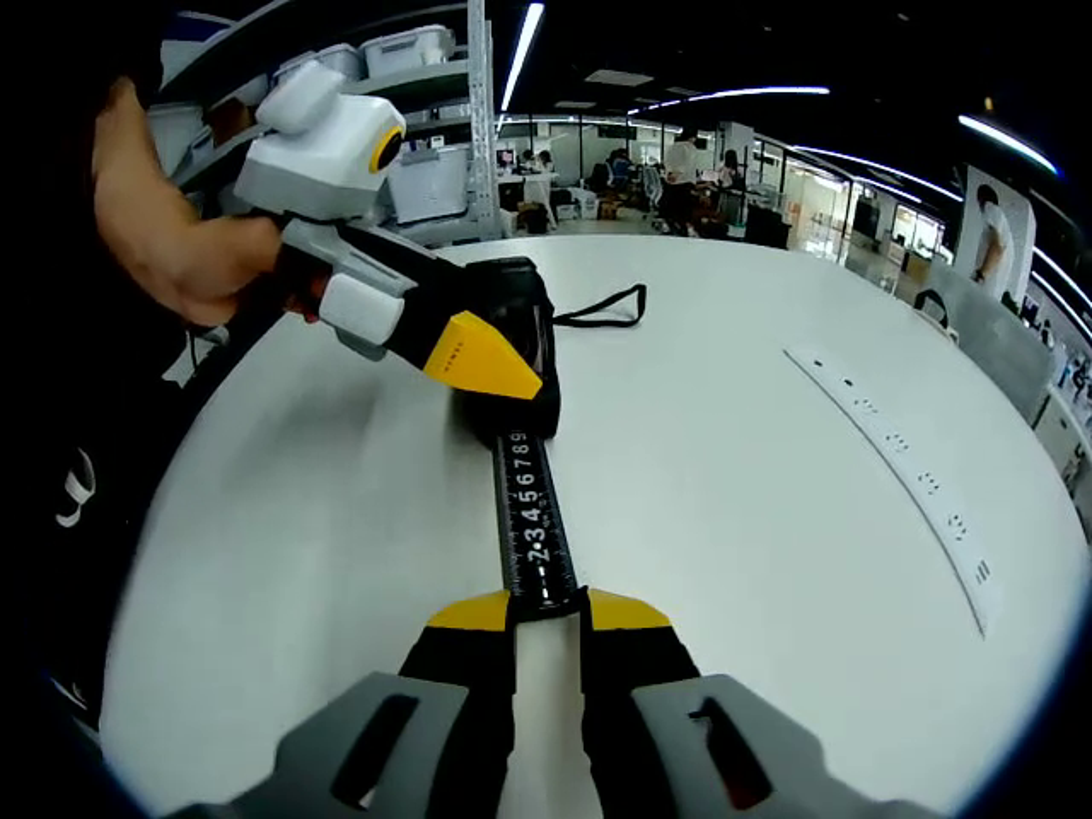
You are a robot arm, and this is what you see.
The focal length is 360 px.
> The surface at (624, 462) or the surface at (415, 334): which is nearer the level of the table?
surface at (624, 462)
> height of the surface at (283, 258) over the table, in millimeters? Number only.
119
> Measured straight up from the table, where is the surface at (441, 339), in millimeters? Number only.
70
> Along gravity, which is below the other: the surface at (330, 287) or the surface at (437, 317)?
surface at (437, 317)
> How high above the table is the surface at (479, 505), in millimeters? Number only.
0
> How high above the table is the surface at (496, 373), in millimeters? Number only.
53
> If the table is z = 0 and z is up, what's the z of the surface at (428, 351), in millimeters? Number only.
66
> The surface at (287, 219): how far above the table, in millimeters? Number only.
135
